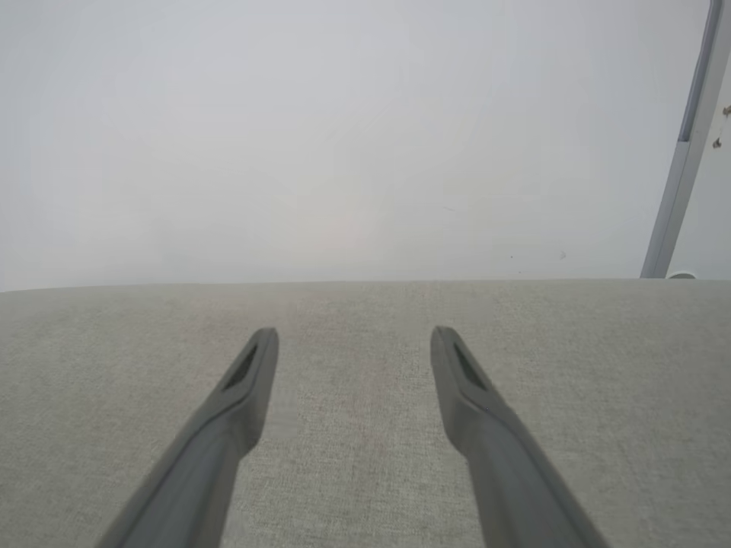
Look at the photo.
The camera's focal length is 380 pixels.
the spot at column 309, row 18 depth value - 16.0 inches
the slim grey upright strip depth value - 19.0 inches
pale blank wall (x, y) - column 316, row 153
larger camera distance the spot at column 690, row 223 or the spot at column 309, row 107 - the spot at column 690, row 223
